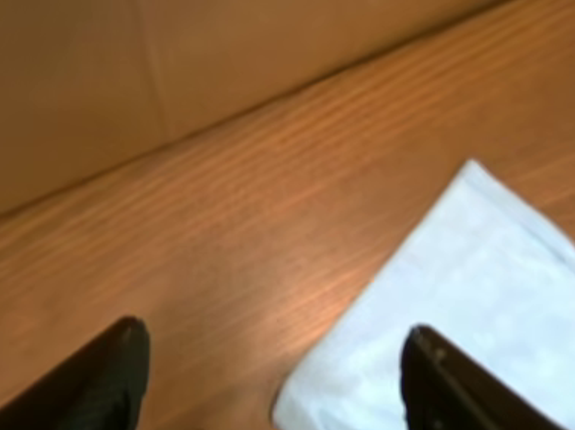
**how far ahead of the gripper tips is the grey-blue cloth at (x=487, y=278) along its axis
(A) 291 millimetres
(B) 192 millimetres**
B

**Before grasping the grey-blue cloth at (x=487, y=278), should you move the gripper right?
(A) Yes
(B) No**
A

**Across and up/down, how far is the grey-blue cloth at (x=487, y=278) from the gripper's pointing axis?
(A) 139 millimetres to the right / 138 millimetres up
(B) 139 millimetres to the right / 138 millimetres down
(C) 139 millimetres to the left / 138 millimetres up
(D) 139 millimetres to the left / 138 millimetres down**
B

